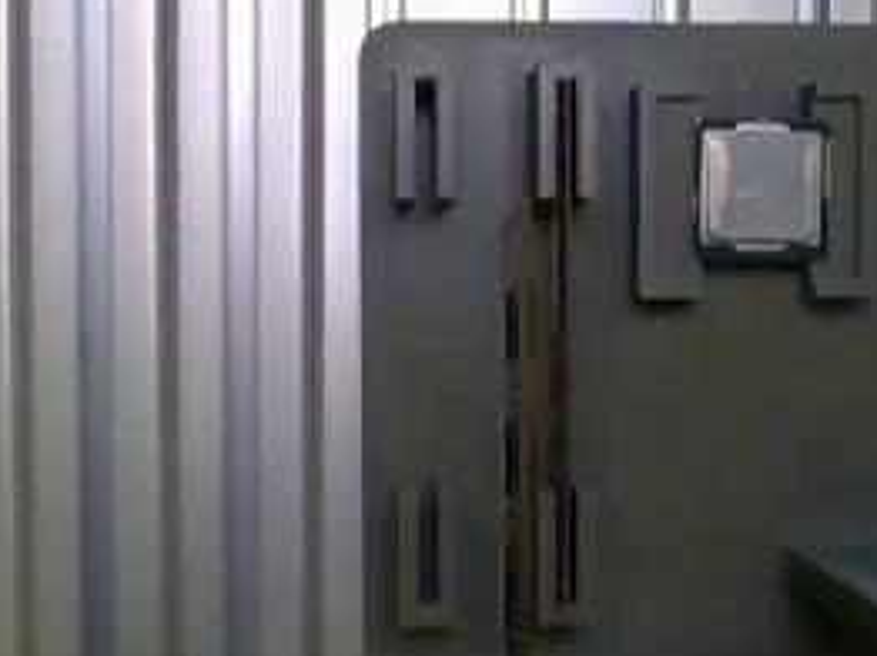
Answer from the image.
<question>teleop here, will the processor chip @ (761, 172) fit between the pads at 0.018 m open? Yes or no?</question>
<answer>no</answer>
